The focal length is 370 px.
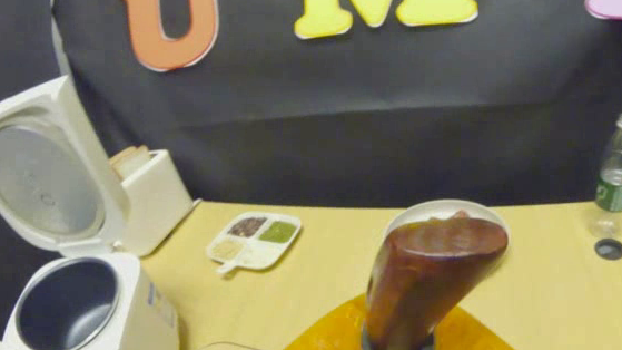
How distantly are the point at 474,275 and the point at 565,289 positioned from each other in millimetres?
453

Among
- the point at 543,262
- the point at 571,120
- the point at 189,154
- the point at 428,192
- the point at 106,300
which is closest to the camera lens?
the point at 106,300

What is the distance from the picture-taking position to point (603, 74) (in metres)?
0.504

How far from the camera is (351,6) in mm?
645

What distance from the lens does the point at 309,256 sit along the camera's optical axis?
600mm

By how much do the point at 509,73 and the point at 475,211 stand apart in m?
0.311

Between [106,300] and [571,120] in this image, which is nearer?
[106,300]

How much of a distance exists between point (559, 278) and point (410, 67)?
1.667 ft

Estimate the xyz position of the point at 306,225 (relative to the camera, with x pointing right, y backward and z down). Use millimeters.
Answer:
(-11, -694, 111)

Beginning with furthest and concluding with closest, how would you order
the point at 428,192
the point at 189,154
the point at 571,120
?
the point at 189,154 → the point at 428,192 → the point at 571,120

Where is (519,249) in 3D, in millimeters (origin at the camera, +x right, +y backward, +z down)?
(316, -479, 137)

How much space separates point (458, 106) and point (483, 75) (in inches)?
3.40

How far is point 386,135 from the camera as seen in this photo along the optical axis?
2.347 ft

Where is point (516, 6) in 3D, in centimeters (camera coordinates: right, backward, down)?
(37.6, -52.9, -37.0)

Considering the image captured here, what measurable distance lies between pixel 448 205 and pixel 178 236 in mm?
568

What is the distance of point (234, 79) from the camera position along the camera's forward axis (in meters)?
0.771

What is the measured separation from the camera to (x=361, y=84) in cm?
69.6

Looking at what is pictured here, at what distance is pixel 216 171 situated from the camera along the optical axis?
88.4cm

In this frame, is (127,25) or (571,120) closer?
(571,120)

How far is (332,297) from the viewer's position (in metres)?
0.500

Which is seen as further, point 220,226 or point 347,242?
point 220,226

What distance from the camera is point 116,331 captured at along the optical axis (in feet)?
1.022

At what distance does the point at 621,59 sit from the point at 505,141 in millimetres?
328
